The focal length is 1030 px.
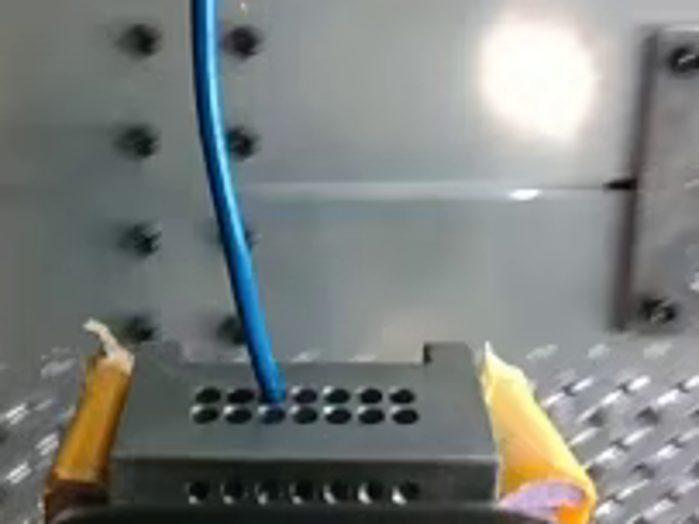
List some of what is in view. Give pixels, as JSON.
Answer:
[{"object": "blue cable", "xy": [208, 63]}]

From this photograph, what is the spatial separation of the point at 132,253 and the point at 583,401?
16.1 centimetres

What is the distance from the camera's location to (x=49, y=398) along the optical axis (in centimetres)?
32.9

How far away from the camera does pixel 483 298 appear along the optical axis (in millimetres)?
345

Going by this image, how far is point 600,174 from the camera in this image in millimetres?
342

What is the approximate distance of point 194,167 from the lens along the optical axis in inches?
12.58

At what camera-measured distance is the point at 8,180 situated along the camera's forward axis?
1.020 ft

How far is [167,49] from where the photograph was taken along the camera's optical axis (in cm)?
31.0

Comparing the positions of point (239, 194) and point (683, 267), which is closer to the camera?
point (239, 194)

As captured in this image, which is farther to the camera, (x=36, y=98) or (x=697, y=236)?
(x=697, y=236)

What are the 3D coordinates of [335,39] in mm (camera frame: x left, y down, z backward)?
(4, -68, -318)

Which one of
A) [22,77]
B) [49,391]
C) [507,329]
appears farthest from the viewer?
[507,329]

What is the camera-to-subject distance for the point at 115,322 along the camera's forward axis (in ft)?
1.073

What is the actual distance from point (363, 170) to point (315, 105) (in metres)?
0.026

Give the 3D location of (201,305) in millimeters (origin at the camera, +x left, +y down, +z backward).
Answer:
(48, 14, -330)

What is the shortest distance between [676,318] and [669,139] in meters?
0.059

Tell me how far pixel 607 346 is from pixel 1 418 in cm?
20.2

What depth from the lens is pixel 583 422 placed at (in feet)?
1.192
